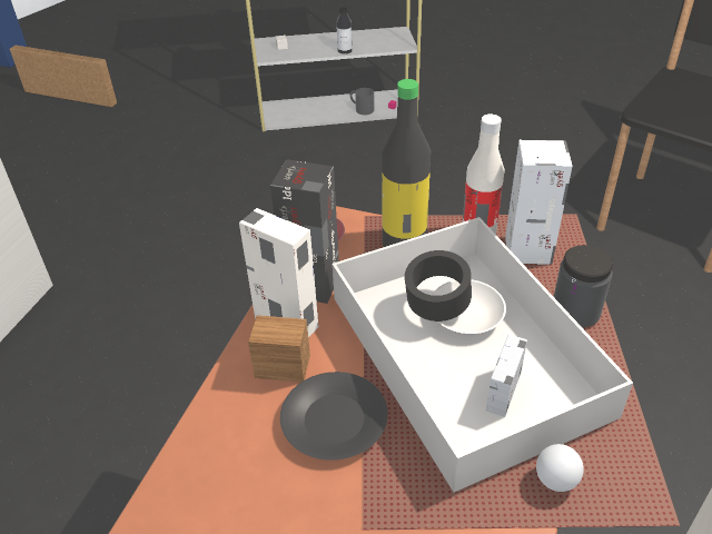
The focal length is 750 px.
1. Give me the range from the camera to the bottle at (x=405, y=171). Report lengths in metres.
1.137
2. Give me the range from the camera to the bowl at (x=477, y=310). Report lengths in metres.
1.146
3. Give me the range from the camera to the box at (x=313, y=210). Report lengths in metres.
1.056
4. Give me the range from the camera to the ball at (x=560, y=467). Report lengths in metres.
0.887
